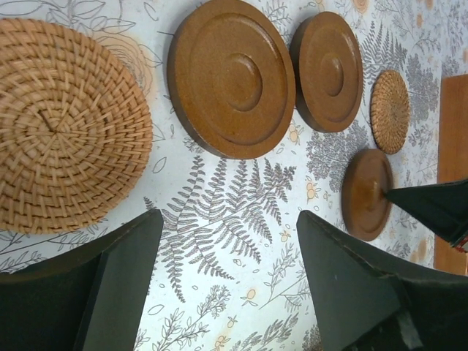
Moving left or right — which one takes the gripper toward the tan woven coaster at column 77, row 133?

Left.

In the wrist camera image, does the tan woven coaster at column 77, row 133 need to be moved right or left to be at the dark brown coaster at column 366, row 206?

Right.

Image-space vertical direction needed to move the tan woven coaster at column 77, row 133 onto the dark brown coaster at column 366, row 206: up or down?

Down.

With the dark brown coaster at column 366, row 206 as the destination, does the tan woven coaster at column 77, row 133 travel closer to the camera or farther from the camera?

Farther.

